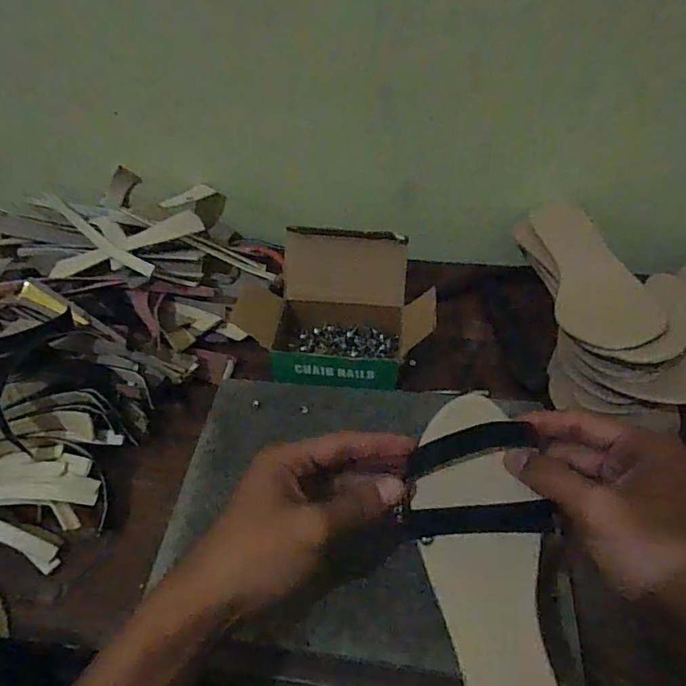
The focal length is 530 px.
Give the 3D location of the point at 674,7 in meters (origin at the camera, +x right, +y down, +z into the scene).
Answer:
(0.306, -0.309, 0.484)

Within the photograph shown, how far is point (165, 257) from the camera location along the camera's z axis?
54.2cm

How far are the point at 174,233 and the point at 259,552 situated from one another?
0.338m

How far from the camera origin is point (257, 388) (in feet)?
1.604

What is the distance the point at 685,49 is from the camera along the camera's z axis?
1.647 ft

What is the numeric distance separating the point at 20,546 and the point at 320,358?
0.919ft

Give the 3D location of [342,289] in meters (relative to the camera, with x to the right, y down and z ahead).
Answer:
(0.000, -0.053, 0.517)

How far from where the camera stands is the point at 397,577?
0.373 m

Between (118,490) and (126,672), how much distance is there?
0.701 ft

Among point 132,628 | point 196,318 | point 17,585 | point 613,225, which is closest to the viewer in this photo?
point 132,628

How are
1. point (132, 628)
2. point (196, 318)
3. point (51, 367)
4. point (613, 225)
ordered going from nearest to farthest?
point (132, 628)
point (51, 367)
point (196, 318)
point (613, 225)

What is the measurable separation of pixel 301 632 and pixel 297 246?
0.329 metres

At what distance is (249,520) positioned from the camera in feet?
0.933

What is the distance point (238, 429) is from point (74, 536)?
0.148 m

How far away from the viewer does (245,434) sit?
1.489 feet

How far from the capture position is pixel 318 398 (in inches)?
18.96

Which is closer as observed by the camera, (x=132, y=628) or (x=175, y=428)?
(x=132, y=628)

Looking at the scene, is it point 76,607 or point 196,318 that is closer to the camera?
point 76,607

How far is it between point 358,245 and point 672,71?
0.352m

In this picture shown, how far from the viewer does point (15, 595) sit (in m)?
0.384

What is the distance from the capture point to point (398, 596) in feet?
1.202

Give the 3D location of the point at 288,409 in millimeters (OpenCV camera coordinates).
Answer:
(-49, 59, 472)

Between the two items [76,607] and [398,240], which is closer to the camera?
[76,607]
